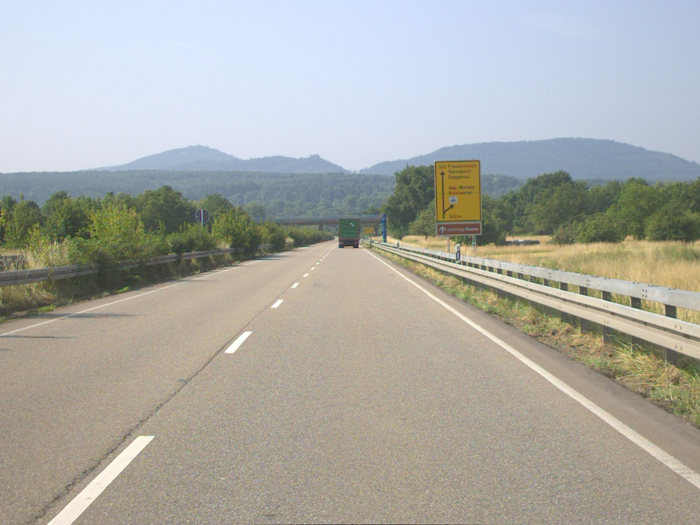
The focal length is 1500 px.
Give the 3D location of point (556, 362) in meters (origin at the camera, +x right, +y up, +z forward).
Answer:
(2.42, -1.17, 17.55)

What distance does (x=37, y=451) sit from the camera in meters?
10.5

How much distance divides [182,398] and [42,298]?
19245 mm

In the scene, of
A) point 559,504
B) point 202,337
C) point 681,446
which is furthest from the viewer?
point 202,337

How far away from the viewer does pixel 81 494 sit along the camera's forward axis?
8872 mm

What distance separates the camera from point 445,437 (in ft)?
36.8

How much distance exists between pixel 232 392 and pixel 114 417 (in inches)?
86.9

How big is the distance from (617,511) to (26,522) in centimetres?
320

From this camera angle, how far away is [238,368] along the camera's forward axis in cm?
1683

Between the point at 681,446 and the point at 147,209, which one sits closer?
the point at 681,446

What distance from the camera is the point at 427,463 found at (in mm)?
9958

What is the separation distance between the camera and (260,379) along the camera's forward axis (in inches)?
614

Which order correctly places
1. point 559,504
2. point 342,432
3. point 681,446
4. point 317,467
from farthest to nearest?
1. point 342,432
2. point 681,446
3. point 317,467
4. point 559,504

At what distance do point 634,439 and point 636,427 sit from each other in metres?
0.74

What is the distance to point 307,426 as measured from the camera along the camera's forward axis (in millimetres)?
11870

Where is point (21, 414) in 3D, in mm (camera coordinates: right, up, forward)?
(-2759, -1267, 12619)

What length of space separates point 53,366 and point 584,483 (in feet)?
30.1

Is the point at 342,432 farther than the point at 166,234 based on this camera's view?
No

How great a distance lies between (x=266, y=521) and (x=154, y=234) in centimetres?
4138

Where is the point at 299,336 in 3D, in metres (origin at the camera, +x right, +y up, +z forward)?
(-0.74, -1.07, 21.85)

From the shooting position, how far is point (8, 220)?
28990 mm

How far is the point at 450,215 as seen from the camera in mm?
77860

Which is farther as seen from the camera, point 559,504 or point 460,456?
point 460,456
